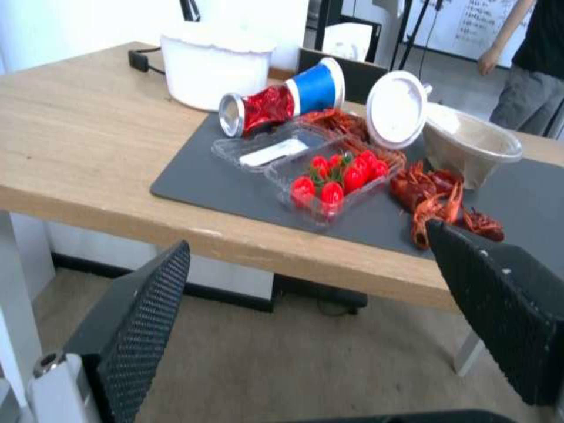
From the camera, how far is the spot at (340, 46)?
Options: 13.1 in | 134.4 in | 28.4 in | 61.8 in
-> 28.4 in
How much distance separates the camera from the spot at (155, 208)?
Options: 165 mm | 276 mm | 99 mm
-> 276 mm
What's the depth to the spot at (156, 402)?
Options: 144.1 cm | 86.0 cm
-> 86.0 cm
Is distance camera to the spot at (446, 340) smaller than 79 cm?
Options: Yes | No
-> No
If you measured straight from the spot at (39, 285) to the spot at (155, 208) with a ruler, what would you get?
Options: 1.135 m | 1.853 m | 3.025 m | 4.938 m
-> 1.135 m
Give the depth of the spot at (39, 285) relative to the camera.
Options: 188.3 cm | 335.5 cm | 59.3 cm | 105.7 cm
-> 105.7 cm
